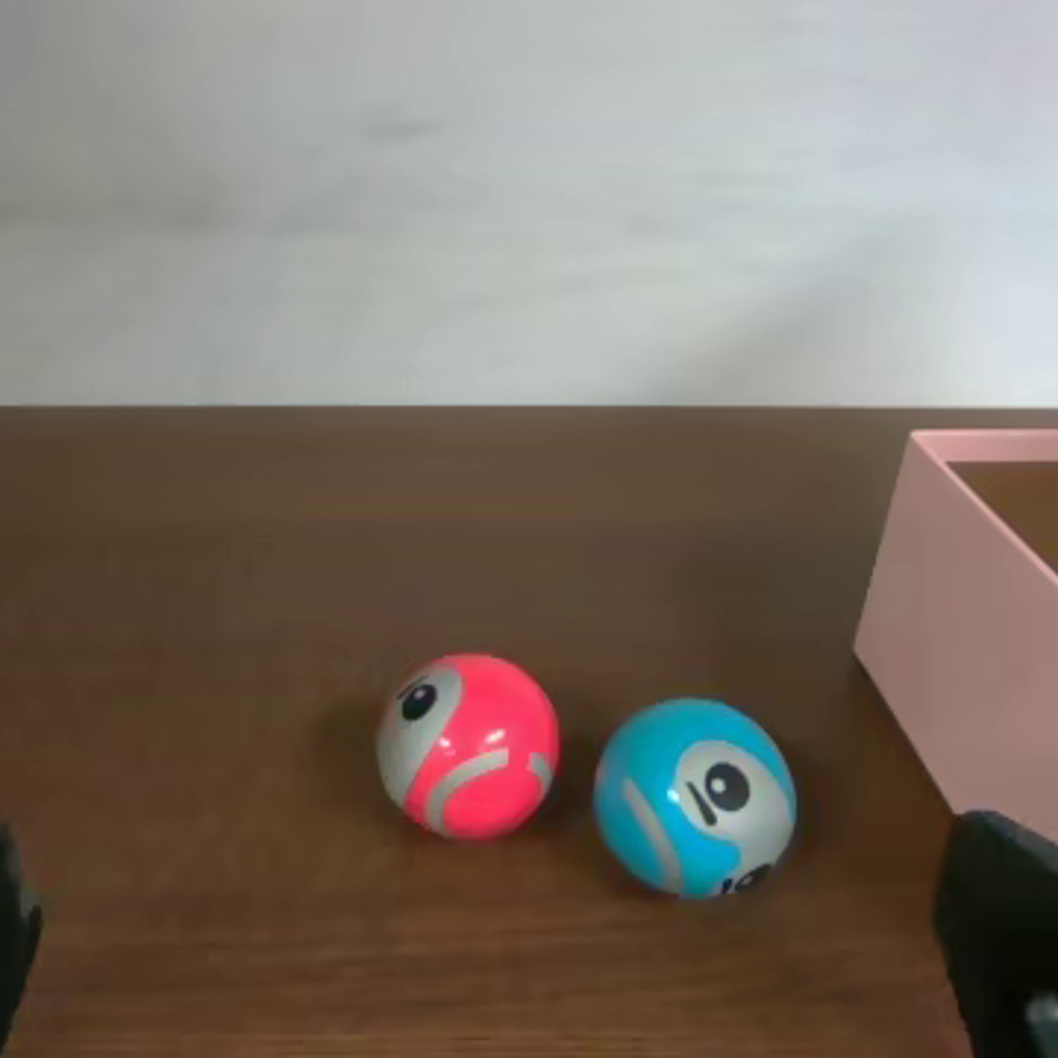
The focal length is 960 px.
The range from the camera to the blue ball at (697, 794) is 0.267 m.
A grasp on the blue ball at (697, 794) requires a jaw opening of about 0.057 m.
